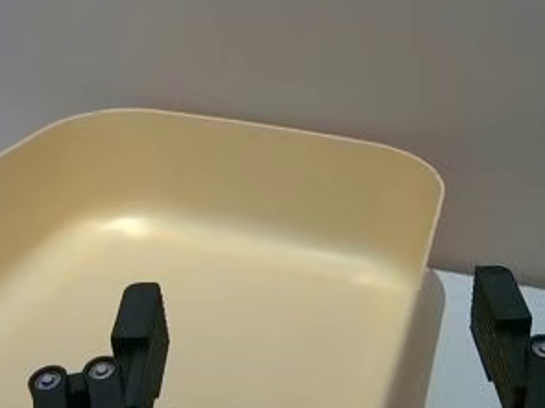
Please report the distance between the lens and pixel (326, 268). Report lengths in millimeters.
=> 460 millimeters
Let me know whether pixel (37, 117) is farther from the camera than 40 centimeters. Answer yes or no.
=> yes
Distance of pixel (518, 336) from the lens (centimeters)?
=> 16.0 centimeters
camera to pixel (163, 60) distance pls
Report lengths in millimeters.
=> 467 millimeters
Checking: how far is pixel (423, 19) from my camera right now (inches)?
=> 15.8 inches
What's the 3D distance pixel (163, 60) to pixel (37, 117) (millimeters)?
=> 115 millimeters
